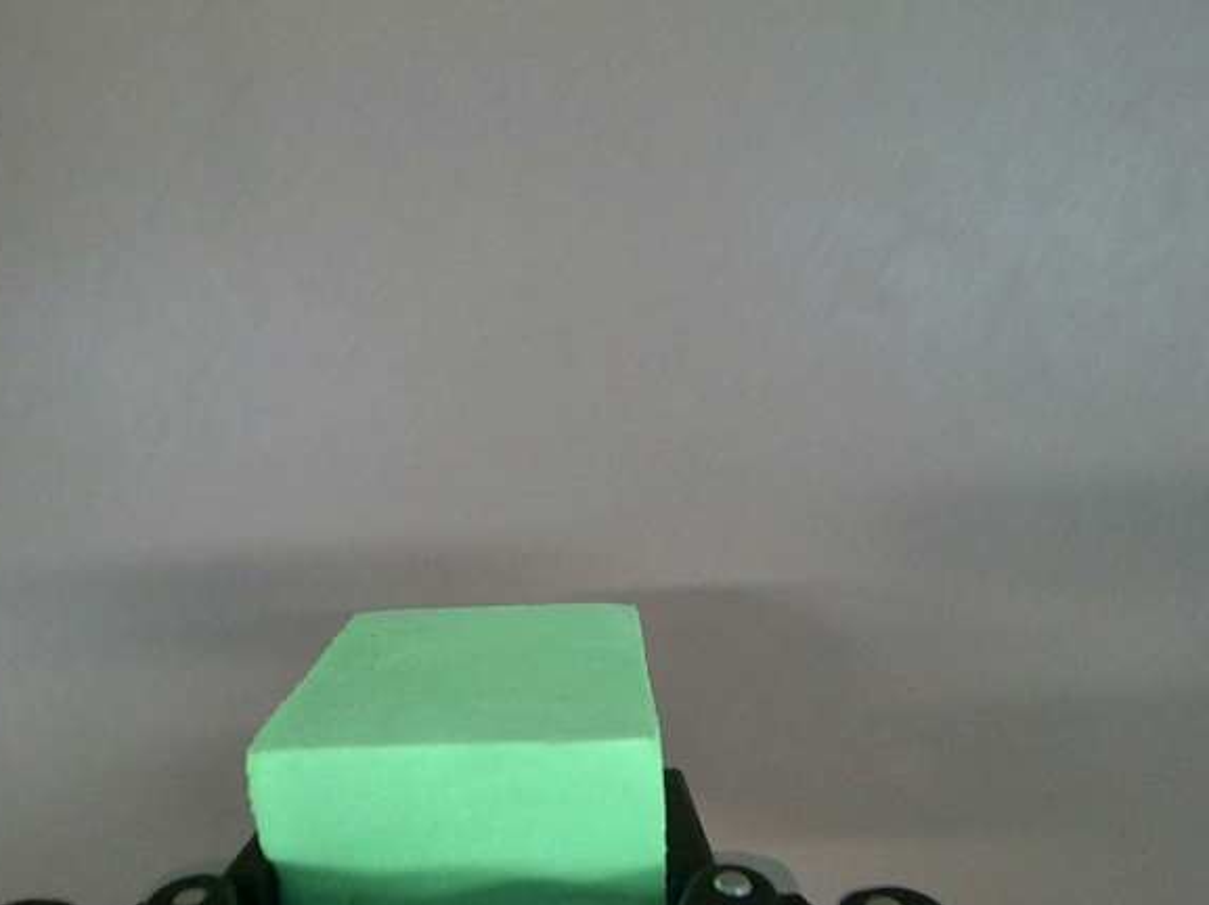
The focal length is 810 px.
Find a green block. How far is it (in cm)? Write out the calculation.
Pixel: (457, 780)
Edge pixels: (252, 805), (663, 805)
Apparent span = 663 - 252 = 411 px
True span ≈ 5.8 cm
Depth = focal length * true span / apparent span = 810 * 5.8 / 411 = 11.4 cm
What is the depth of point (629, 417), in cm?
23.2
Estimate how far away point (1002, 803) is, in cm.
23.1
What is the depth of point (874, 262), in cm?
22.1
